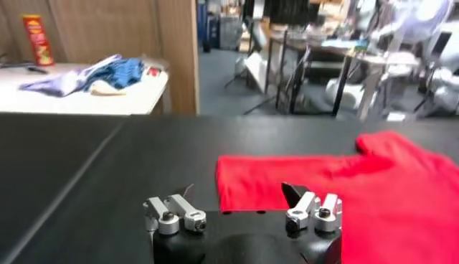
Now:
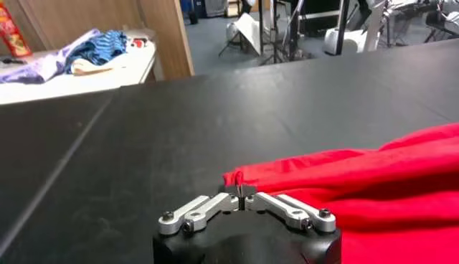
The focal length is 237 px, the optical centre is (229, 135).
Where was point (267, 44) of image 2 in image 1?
[271, 83]
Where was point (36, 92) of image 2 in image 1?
[54, 105]
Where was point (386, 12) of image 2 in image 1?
[382, 77]
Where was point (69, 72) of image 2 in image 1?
[87, 89]
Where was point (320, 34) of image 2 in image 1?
[323, 82]
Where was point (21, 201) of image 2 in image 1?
[31, 212]
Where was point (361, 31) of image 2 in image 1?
[361, 87]
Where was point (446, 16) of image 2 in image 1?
[434, 92]
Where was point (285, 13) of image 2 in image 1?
[292, 59]
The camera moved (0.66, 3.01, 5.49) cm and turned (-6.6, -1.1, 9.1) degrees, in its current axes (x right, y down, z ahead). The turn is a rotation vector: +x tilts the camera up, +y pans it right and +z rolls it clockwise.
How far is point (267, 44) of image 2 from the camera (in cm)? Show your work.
In image 1: (271, 83)
Lens distortion: small
With the camera's turn undone = (271, 83) rotated by (6.6, 1.1, -9.1) degrees = (266, 47)
Parallax in y = 47 - 44 = 3 px, too small to triangulate
Depth ≈ 308.1 cm
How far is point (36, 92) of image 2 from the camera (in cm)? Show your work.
In image 1: (54, 105)
Lens distortion: small
With the camera's turn undone = (54, 105) rotated by (6.6, 1.1, -9.1) degrees = (54, 106)
Parallax in x = 54 - 36 = 18 px
Pixels from centre = 54 - 229 = -175 px
Depth = (focal length · move right - pixels from centre · move ahead) / parallax = (237 · 0.66 - (-175) · 5.49) / 18 = (156.42 - (-960.75)) / 18 = 1117.17 / 18 = 62.1 cm
